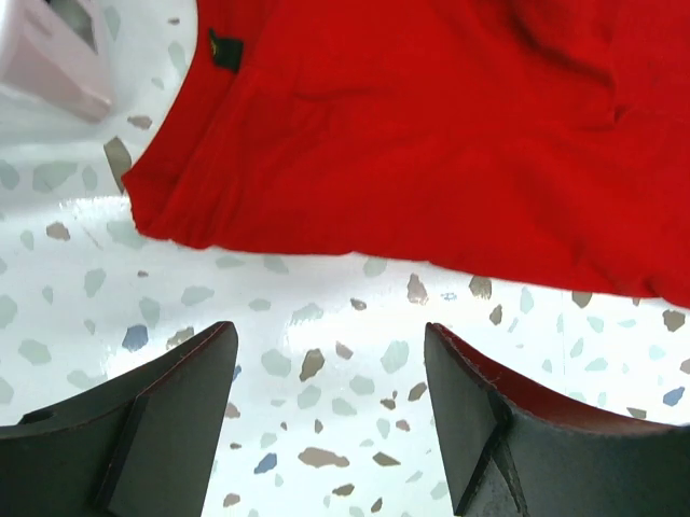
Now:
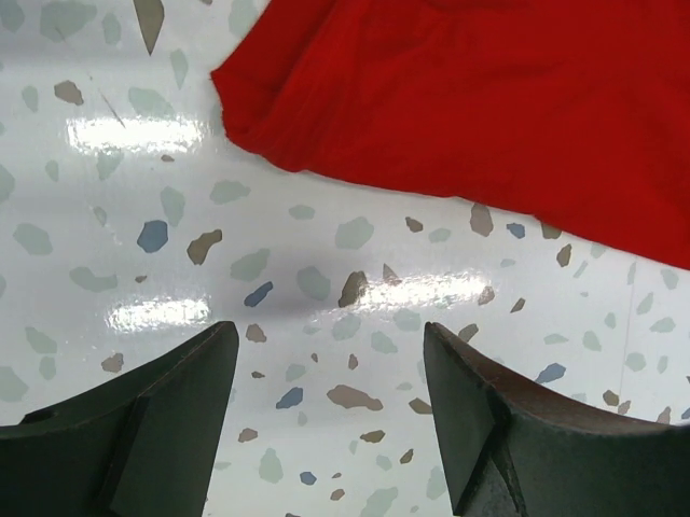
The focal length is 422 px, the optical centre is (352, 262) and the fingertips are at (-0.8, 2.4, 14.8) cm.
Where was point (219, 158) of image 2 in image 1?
[185, 268]
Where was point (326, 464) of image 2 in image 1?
out of view
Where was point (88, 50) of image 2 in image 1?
[72, 196]
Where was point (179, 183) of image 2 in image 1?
[154, 292]
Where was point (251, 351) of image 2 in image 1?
[228, 426]
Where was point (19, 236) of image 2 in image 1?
[23, 350]
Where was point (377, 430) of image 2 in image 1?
[347, 484]
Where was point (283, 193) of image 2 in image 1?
[240, 290]
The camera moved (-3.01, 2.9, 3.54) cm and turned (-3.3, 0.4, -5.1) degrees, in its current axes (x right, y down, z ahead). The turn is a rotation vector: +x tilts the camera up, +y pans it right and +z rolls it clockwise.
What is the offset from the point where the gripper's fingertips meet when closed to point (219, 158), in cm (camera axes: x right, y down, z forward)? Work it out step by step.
Same point in image 1: (185, 268)
Lens distortion: small
Without the rotation = (185, 268) rotated by (3.3, -0.4, 5.1) degrees = (182, 229)
Shift in y = 229 - 158 = 71 px
Pixels from centre = 229 - 262 = -33 px
Depth = (focal length × move down - pixels from centre × move ahead) / shift = (422 × 2.9 - (-33) × 3.54) / 71 = (1223.8 - (-116.82)) / 71 = 1340.62 / 71 = 18.9 cm
Right of the camera = (x - centre x) × depth / focal length = (219 - 352) × 18.9 / 422 = -6.0 cm
Down from the camera = (y - centre y) × depth / focal length = (158 - 262) × 18.9 / 422 = -4.7 cm
From the fingertips = (right, down, depth) - fingertips = (-6.0, -4.7, 18.9) - (-0.8, 2.4, 14.8) = (-5.2, -7.1, 4.1) cm
Between the fingers? no
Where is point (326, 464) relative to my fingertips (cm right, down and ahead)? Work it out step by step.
Same point in image 1: out of view, so can't triangulate
Depth ≈ 22.7 cm
Right of the camera = (x - centre x) × depth / focal length = (326 - 352) × 22.7 / 422 = -1.4 cm
Down from the camera = (y - centre y) × depth / focal length = (464 - 262) × 22.7 / 422 = 10.9 cm
From the fingertips = (right, down, depth) - fingertips = (-1.4, 10.9, 22.7) - (-0.8, 2.4, 14.8) = (-0.6, 8.5, 7.9) cm
Between the fingers? no
